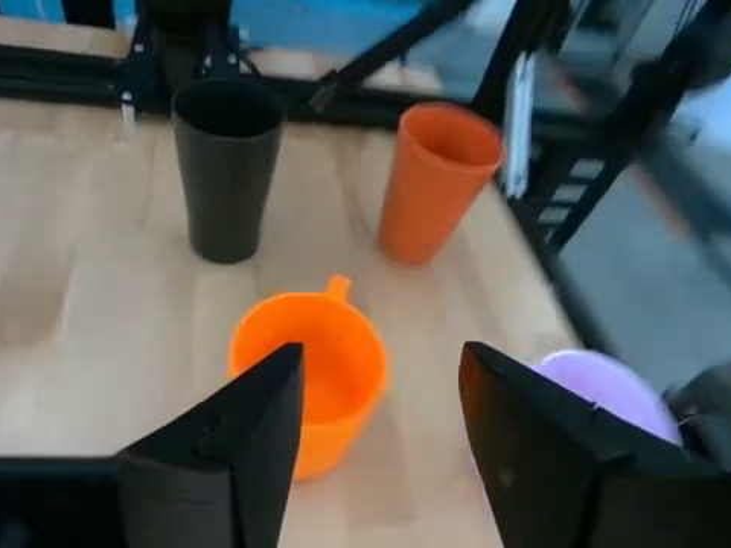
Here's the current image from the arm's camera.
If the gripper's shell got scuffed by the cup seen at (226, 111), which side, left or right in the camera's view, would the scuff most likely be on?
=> Left.
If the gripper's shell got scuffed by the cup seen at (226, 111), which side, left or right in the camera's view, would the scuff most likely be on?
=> Left.
